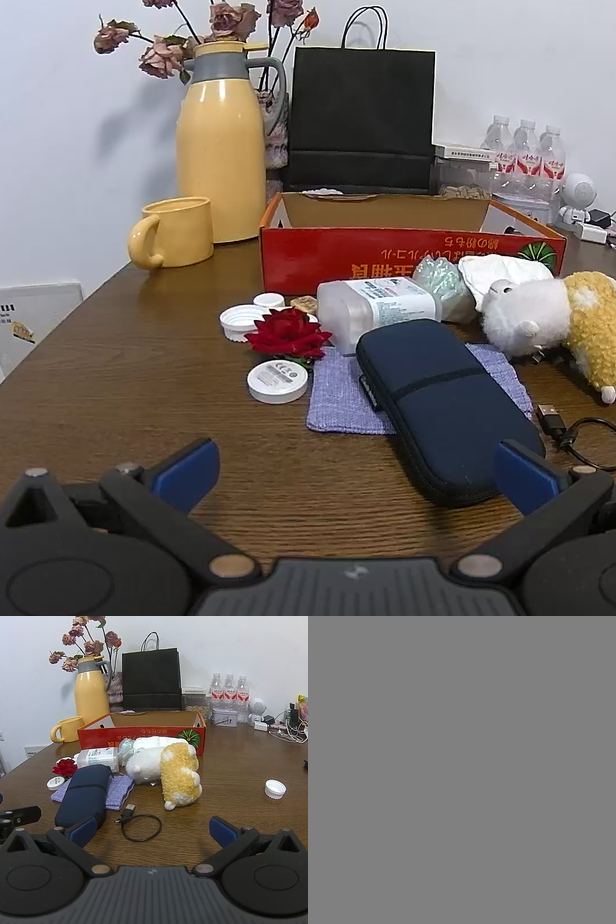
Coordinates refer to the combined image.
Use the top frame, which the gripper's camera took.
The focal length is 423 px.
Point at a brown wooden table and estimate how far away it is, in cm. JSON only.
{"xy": [119, 388], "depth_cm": 27.1}
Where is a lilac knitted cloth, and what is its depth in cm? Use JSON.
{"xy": [340, 393], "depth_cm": 26.7}
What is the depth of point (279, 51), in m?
0.671
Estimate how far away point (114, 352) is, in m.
0.315
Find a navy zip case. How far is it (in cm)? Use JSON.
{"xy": [436, 416], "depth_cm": 21.9}
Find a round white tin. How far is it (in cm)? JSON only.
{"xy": [279, 381], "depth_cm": 27.2}
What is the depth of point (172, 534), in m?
0.067
